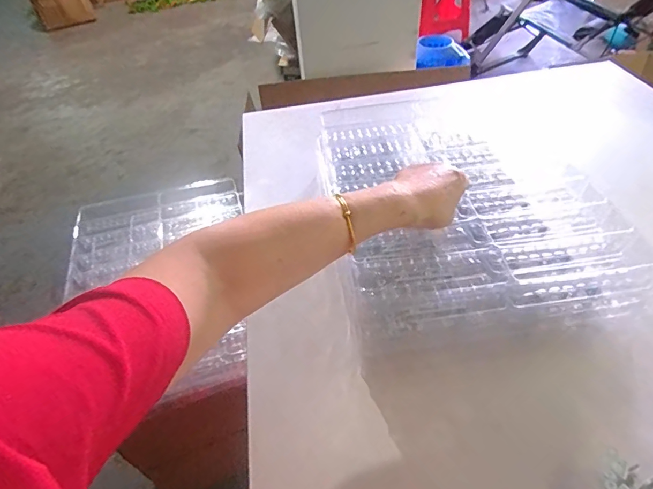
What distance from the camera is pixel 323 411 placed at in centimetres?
49.0

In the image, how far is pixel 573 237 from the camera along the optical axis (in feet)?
1.777

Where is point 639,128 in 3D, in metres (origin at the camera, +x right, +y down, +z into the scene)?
(0.604, -0.225, 0.831)

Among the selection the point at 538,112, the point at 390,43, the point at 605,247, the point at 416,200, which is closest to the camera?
the point at 416,200

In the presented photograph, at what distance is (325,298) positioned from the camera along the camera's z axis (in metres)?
0.592

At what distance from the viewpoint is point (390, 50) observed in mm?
2096

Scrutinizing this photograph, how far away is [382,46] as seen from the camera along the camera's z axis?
209.0 cm

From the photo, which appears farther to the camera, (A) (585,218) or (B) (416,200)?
(A) (585,218)

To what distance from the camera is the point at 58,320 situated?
259 mm

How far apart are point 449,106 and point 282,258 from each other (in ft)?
1.641

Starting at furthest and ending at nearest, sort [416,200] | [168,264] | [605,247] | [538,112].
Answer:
[538,112]
[605,247]
[416,200]
[168,264]

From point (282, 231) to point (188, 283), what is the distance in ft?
0.317

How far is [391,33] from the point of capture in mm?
2054

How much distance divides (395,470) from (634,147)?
2.416ft

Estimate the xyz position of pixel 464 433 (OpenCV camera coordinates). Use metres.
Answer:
(0.147, 0.203, 0.457)

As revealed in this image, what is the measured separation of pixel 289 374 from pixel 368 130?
444 millimetres

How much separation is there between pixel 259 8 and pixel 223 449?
2.299 metres

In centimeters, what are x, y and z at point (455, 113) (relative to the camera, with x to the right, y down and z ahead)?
(21.8, -22.3, 72.4)

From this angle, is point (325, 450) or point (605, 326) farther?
point (605, 326)

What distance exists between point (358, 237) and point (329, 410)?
21.0cm

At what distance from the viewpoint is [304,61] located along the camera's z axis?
2.196 metres

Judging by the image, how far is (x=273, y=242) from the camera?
37.8 cm
